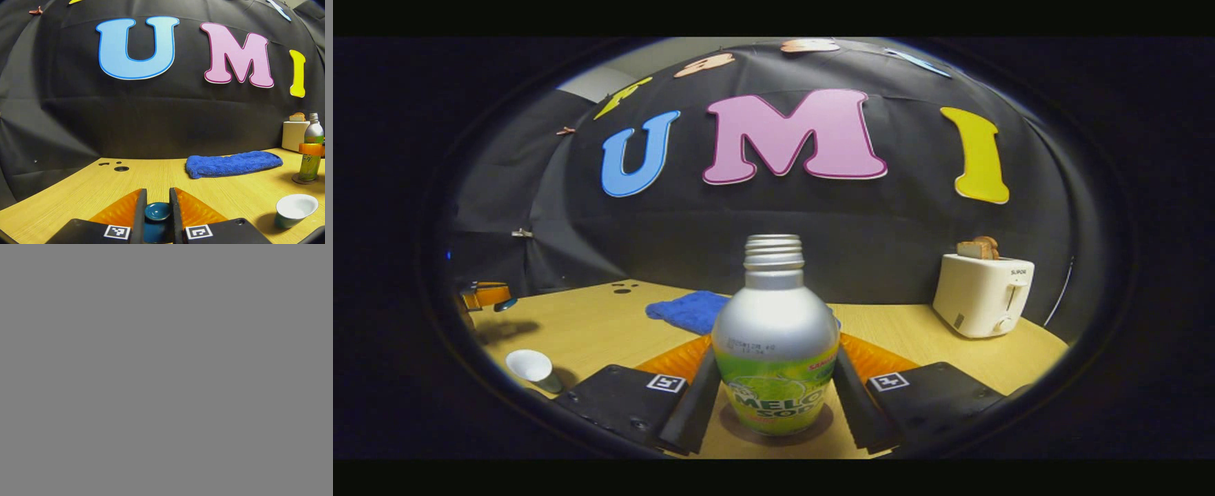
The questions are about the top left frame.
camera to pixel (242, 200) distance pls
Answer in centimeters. 24.4 cm
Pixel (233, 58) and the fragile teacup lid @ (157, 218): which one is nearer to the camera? the fragile teacup lid @ (157, 218)
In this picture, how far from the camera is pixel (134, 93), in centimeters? 54.5 cm
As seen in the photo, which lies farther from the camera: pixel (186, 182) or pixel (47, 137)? pixel (47, 137)
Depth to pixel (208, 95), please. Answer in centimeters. 56.6 cm
